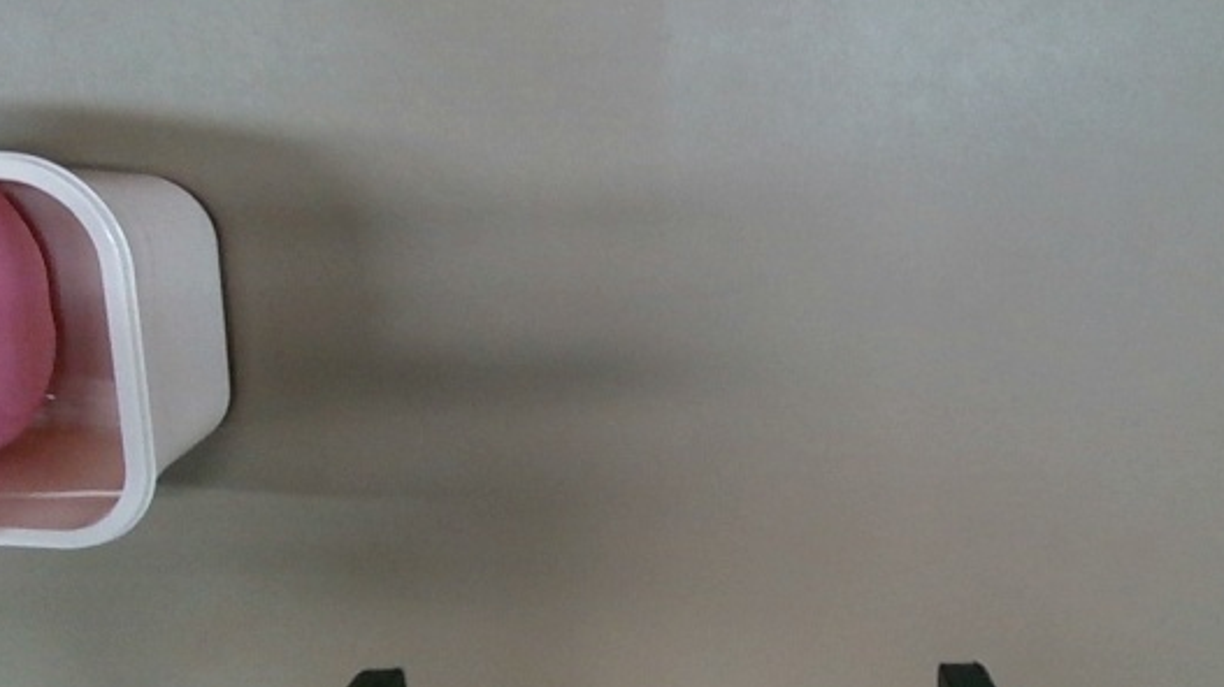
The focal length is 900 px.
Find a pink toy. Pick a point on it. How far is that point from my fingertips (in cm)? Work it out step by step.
Where the fingertips would meet: pixel (675, 681), depth ≈ 16.4 cm
Pink toy: pixel (19, 302), depth ≈ 56.5 cm
Forward = object depth − fingertip depth = 56.5 − 16.4 = 40.1 cm
Right of the fingertips ≈ -44.3 cm
Down from the fingertips ≈ -9.2 cm
Straight-line distance = √(forward² + right² + down²) = √(40.1² + (-44.3)² + (-9.2)²) = 60.5 cm
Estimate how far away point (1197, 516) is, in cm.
66.8
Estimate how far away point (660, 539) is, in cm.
68.9
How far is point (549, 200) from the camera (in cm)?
62.2
